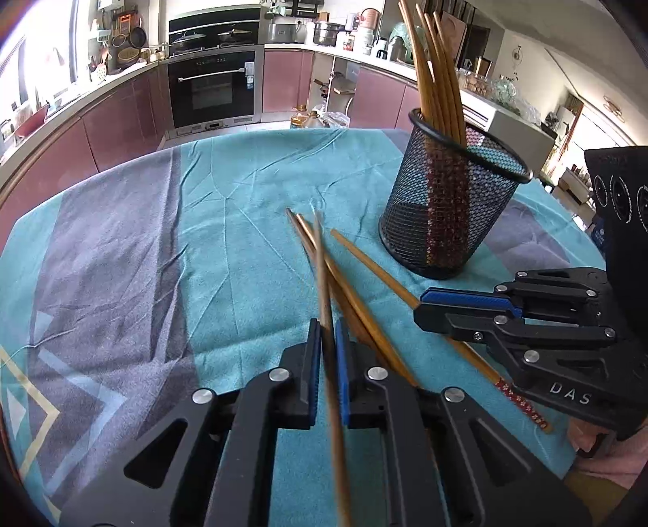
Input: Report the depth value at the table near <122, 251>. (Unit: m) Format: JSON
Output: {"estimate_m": 0.143}
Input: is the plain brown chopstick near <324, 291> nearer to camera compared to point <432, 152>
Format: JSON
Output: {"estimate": false}
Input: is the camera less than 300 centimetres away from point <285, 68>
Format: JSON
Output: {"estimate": true}
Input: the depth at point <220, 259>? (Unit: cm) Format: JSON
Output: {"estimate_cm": 15.6}
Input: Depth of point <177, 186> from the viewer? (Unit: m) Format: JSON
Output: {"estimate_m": 0.193}
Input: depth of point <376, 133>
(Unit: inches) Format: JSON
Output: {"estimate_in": 11.6}
